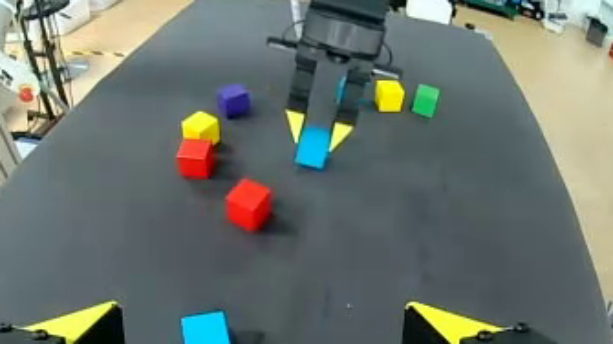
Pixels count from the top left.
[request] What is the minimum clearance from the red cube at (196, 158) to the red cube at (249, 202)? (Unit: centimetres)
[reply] roughly 5.0 cm
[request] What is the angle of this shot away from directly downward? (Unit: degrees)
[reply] roughly 47°
